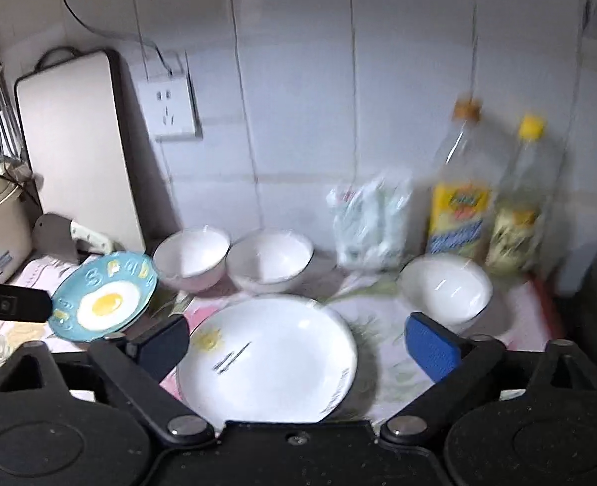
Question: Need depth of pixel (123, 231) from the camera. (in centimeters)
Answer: Roughly 58.4 centimeters from the viewpoint.

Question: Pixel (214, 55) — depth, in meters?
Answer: The camera is 0.449 meters from pixel (214, 55).

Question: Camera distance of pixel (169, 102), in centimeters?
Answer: The depth is 49.5 centimeters.

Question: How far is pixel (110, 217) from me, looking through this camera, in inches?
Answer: Approximately 22.8 inches.

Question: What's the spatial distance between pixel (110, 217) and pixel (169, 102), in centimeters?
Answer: Close to 22.5 centimeters.

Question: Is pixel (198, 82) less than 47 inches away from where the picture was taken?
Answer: yes

